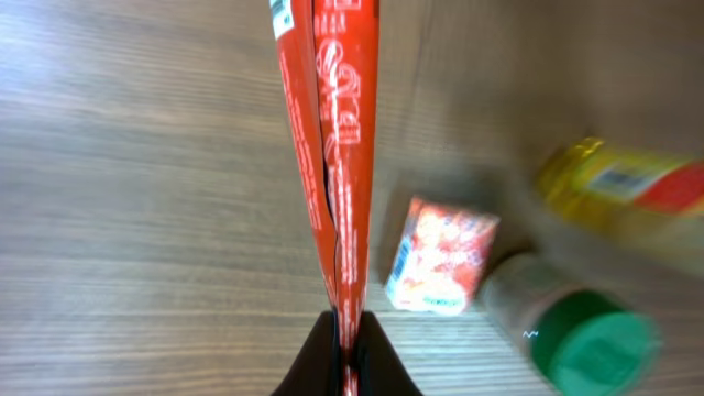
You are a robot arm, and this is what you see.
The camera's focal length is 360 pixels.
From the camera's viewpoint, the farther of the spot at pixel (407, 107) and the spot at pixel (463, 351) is the spot at pixel (463, 351).
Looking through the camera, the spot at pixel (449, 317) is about 0.286 m away.
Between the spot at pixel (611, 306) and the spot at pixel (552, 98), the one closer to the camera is the spot at pixel (611, 306).
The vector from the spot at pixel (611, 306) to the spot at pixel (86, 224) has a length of 0.319 m.
